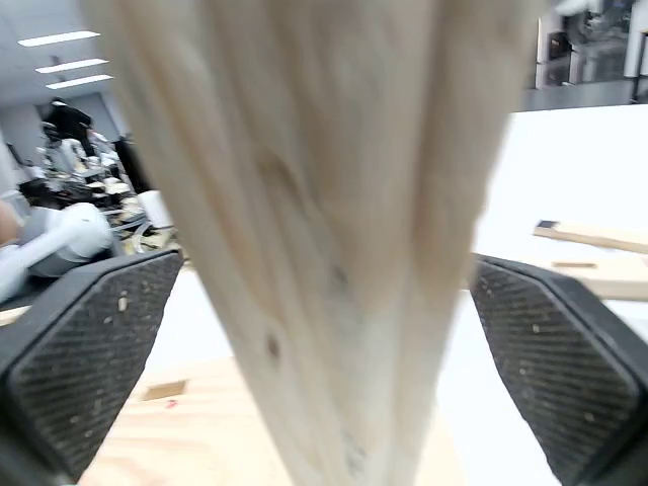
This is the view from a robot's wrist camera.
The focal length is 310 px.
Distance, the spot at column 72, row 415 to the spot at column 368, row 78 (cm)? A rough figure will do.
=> around 7cm
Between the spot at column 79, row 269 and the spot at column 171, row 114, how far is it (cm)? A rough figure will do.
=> around 5cm
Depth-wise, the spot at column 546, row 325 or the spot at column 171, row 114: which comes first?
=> the spot at column 171, row 114
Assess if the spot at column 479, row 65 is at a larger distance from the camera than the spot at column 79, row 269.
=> no
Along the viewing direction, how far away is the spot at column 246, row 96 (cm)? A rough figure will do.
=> around 4cm
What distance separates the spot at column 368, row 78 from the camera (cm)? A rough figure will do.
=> around 4cm
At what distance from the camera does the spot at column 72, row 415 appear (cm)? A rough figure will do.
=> around 5cm
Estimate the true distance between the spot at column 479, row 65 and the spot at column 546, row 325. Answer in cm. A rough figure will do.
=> around 5cm
